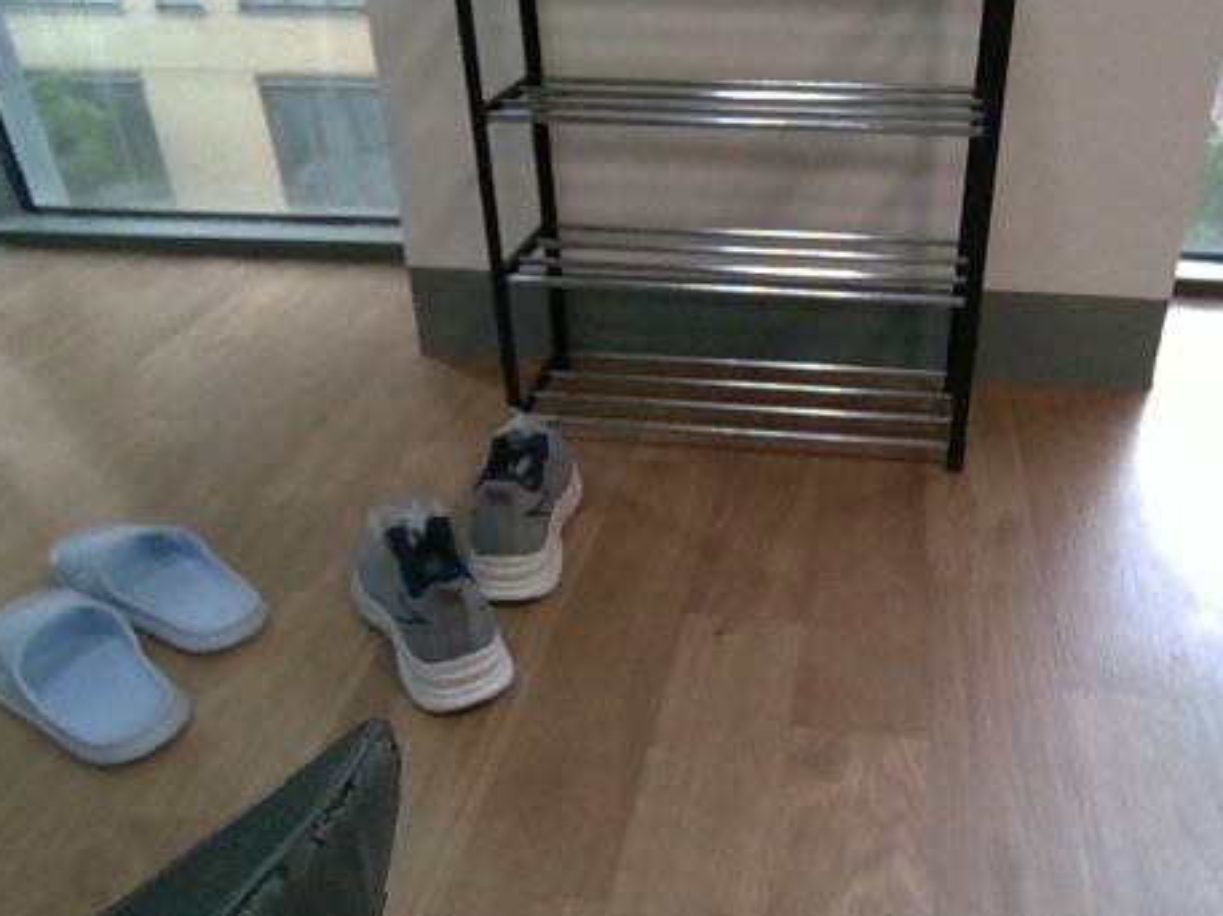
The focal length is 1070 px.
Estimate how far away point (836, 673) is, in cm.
86.1
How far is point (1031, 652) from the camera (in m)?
0.888
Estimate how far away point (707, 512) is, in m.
1.060
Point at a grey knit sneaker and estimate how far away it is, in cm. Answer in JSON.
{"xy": [413, 587], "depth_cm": 81.4}
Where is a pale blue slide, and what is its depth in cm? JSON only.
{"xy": [62, 660], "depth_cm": 82.7}
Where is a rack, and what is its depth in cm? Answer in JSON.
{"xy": [798, 400], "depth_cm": 126.3}
